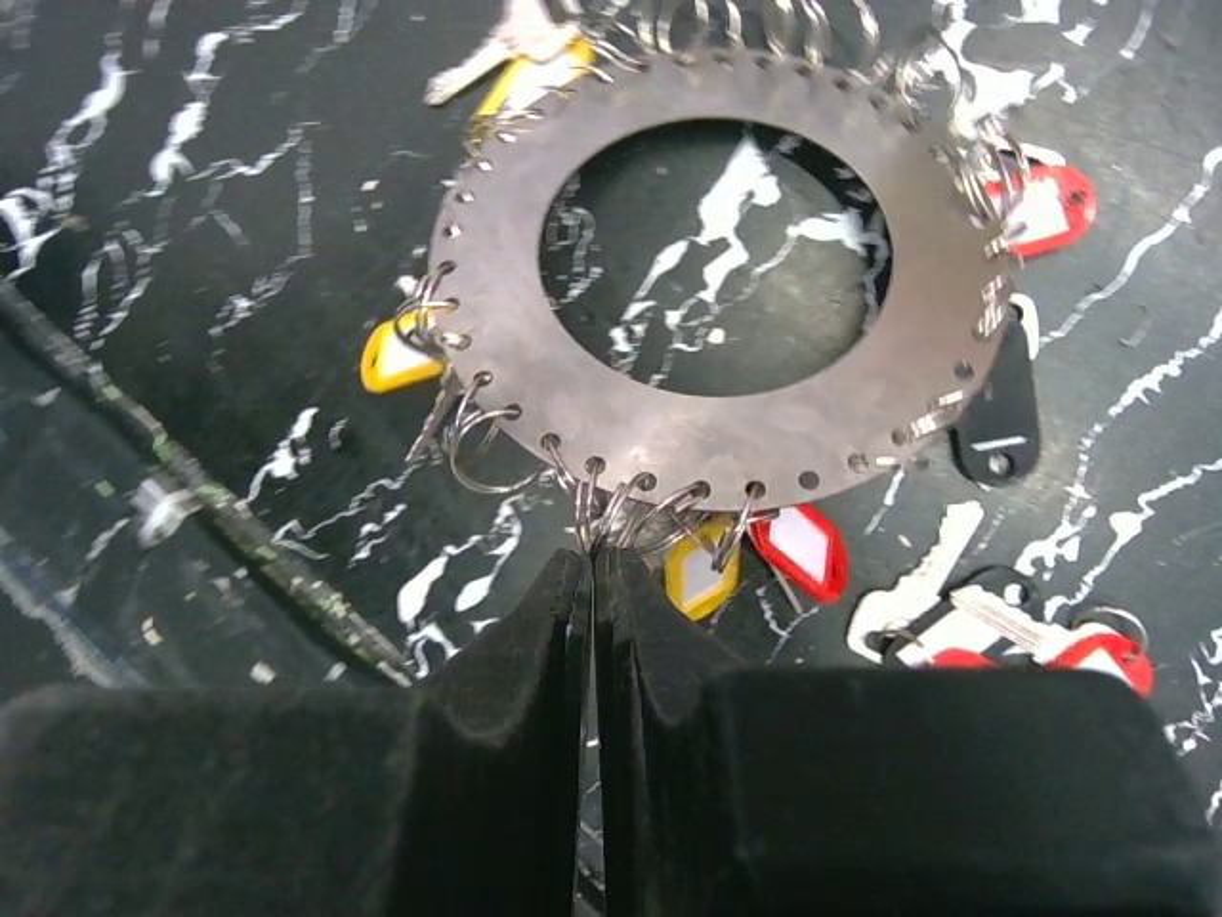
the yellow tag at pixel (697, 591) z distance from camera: 22.2 cm
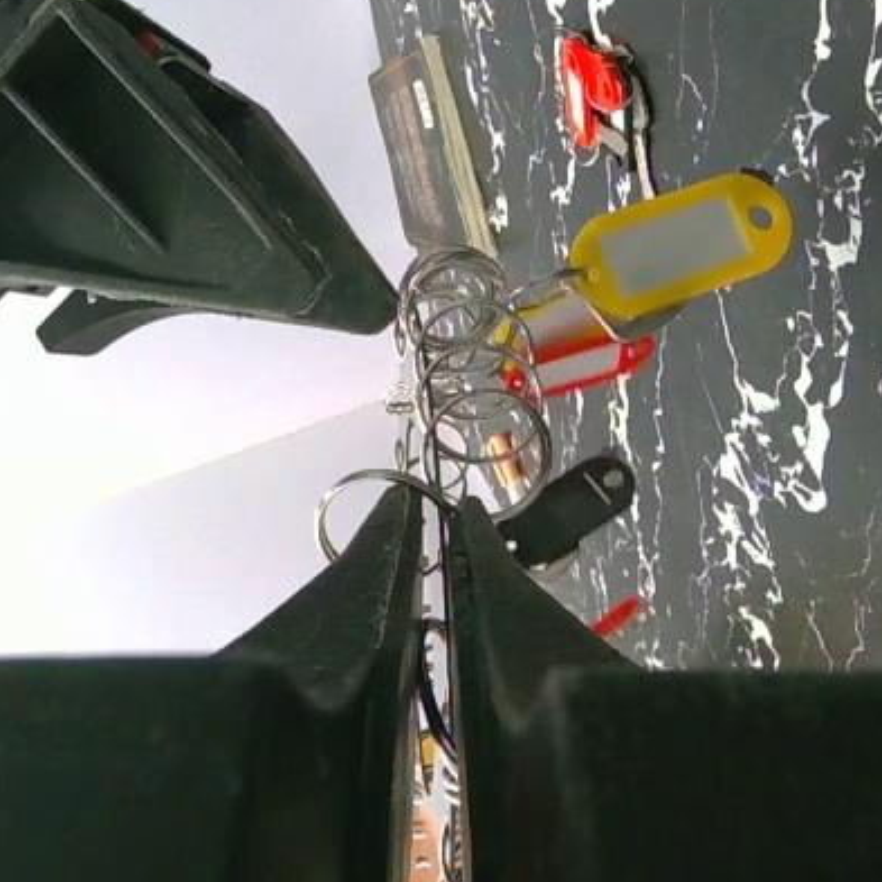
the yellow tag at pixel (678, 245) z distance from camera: 16.9 cm
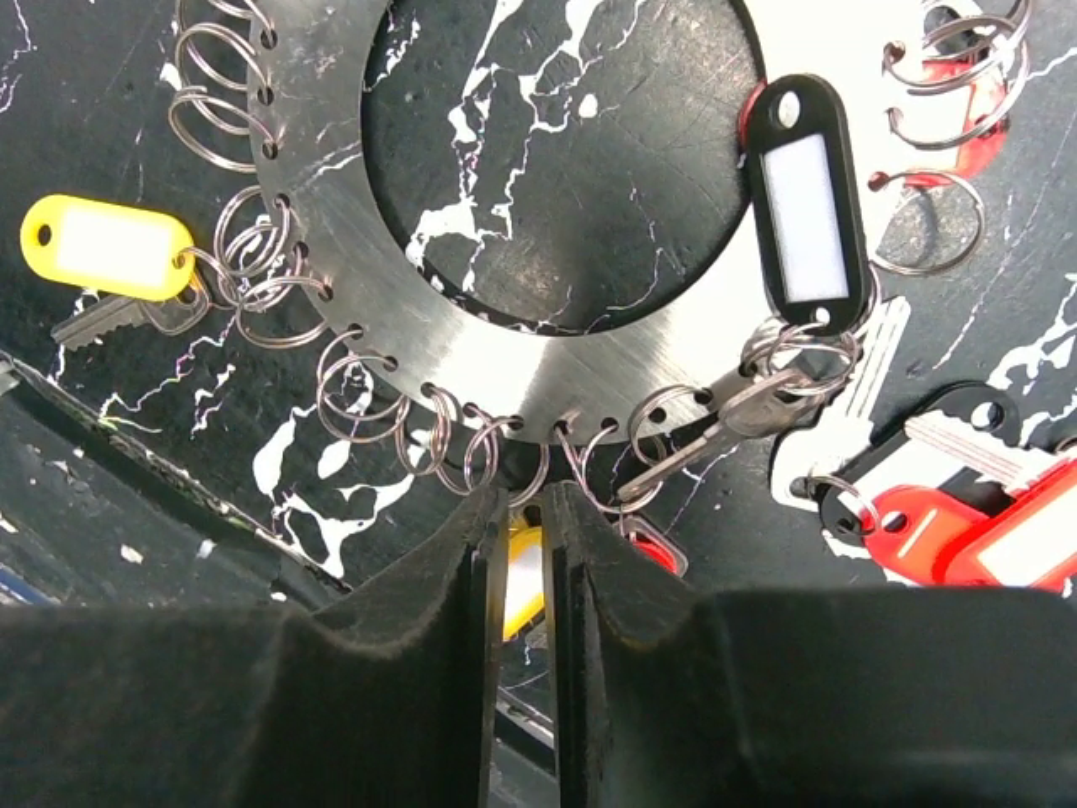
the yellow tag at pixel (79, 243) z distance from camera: 16.7 cm
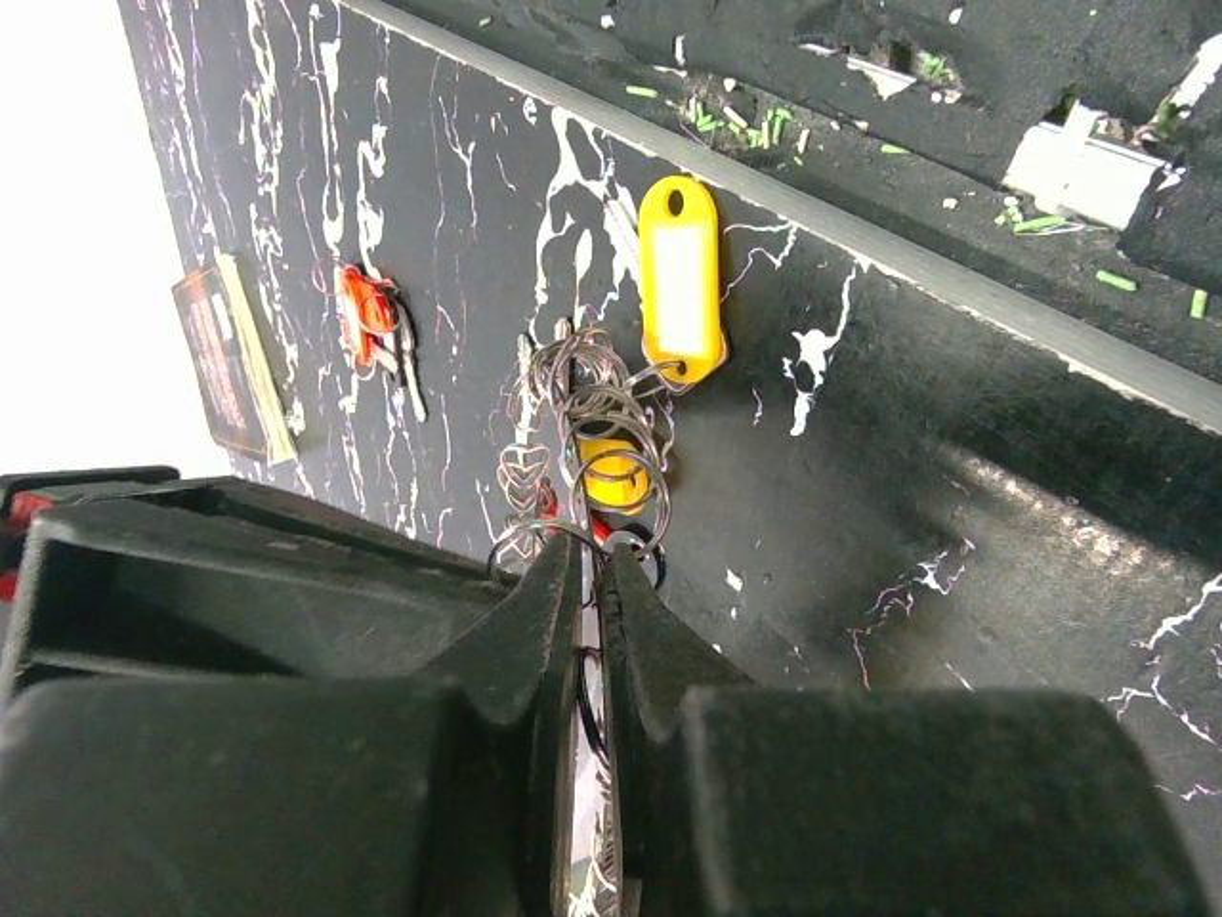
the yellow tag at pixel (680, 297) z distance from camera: 17.8 cm
